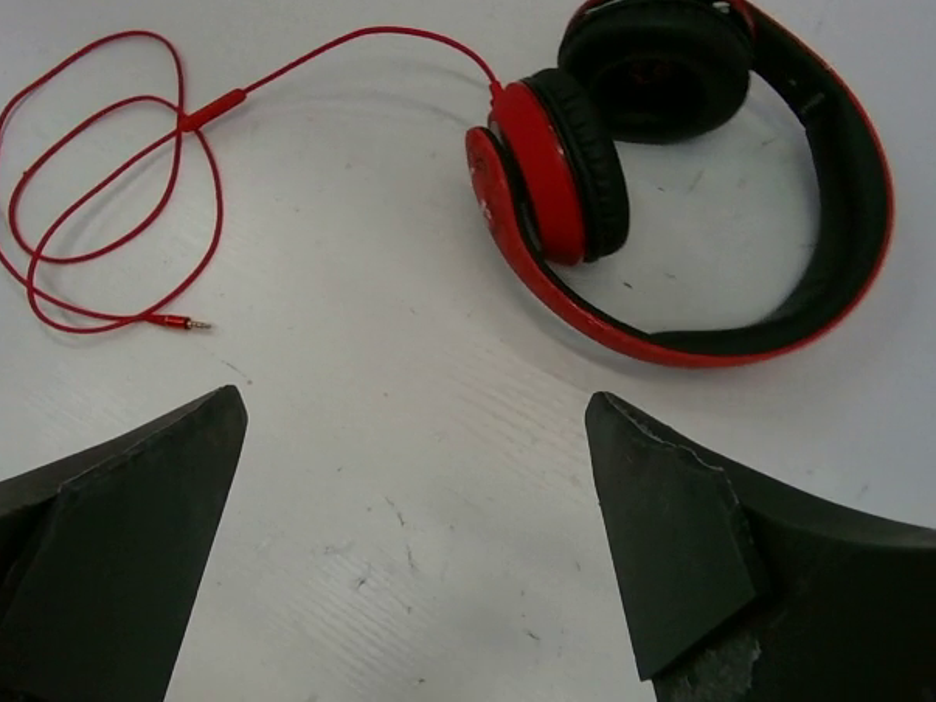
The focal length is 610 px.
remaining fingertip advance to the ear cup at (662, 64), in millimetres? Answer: 209 mm
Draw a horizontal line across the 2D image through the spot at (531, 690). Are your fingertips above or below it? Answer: above
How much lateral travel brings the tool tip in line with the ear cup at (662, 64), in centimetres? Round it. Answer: right by 11 cm
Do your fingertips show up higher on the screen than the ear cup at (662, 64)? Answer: no
